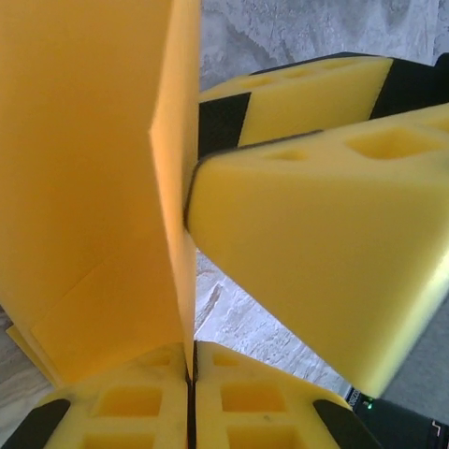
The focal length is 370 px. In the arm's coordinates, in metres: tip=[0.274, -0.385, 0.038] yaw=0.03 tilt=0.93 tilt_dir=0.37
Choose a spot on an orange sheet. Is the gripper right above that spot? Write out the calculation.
Orange sheet: pixel (41, 168)
Where the gripper would land: (145, 343)
Error right in the picture ≈ -0.027 m
Error up in the picture ≈ 0.049 m
Picture right, in the arm's axes = (cos(yaw), sin(yaw)) = (cos(0.03), sin(0.03)) = (1.000, 0.030)
Picture up, in the arm's axes = (-sin(yaw), cos(yaw)) = (-0.030, 1.000)
Move = error right × picture right + error up × picture up = -0.027 × (1.000, 0.030) + 0.049 × (-0.030, 1.000) = (-0.028, 0.048) m
New position = tip + move = (0.274, -0.385) + (-0.028, 0.048) = (0.246, -0.337) m
Distance to move = √((-0.028)² + 0.048²) = 0.056 m
Lined up (within 0.02 m)? 0.056 ≥ 0.02, so no
